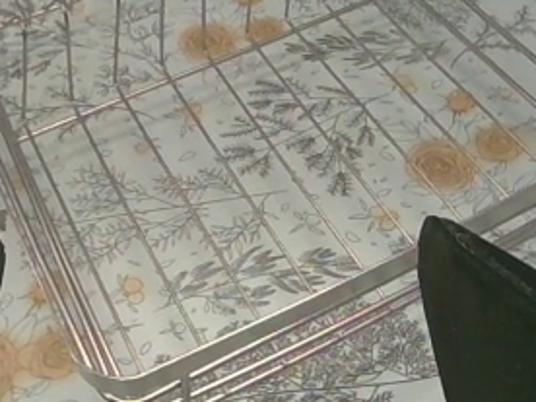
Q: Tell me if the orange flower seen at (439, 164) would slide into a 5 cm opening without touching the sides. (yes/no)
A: Yes
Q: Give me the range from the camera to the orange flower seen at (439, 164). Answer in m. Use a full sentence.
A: Looking through the camera, the orange flower seen at (439, 164) is about 0.447 m away.
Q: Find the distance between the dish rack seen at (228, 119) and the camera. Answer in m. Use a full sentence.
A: The estimated depth of the dish rack seen at (228, 119) from the camera is 0.482 m.
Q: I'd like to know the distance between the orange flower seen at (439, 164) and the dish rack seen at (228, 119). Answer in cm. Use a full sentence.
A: The vector from the orange flower seen at (439, 164) to the dish rack seen at (228, 119) has a length of 13.1 cm.
